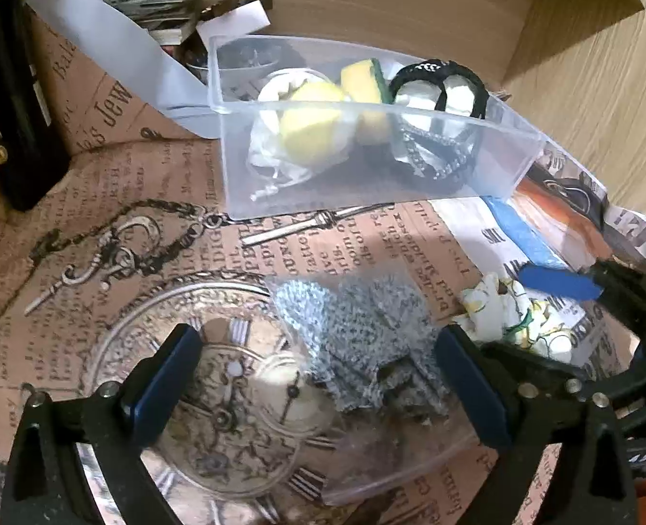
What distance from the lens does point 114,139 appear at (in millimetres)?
173

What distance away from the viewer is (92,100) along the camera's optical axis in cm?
14.2

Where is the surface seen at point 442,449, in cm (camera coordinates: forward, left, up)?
(10.5, -5.3, -8.3)

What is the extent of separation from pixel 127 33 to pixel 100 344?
235 millimetres

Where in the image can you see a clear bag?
(356, 333)

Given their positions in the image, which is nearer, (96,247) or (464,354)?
(464,354)

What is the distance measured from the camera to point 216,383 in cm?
11.3

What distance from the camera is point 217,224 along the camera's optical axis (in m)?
0.165

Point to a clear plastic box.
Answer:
(501, 160)

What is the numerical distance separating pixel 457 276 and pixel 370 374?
10.0 centimetres

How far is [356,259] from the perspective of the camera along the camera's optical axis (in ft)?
0.560

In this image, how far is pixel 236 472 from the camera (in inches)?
3.58

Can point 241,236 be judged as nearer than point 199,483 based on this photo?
No

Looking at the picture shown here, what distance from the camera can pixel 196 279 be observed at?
142 millimetres

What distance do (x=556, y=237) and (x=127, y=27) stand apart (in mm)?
431

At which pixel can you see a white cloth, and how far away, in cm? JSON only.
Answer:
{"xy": [267, 152], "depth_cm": 13.4}

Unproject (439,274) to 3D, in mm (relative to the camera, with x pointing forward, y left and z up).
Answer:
(172, -71, -8)

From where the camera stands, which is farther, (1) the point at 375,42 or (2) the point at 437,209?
(1) the point at 375,42

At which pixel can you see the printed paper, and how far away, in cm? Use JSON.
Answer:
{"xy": [135, 184], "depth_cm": 17.1}

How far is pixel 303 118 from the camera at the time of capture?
12.3cm

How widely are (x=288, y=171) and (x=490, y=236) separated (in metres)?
0.161
